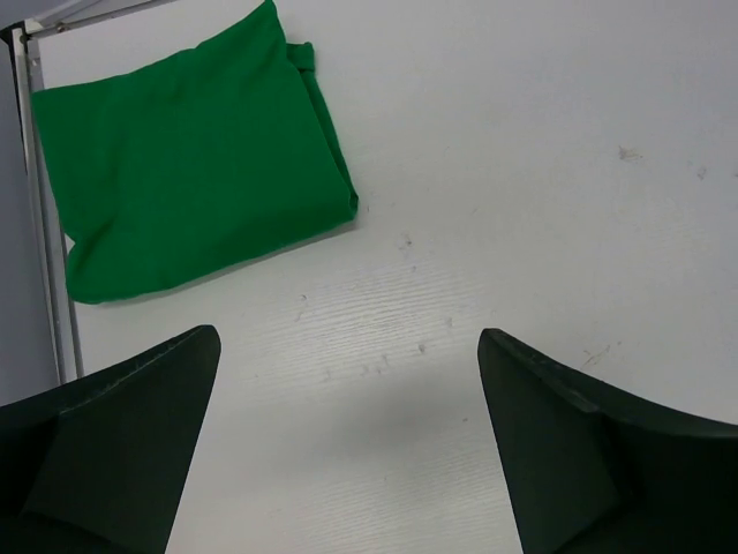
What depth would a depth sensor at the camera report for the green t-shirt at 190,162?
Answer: 14.0 inches.
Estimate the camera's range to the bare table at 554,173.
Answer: 14.4 inches.
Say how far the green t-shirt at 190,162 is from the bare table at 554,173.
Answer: 11.5 inches.
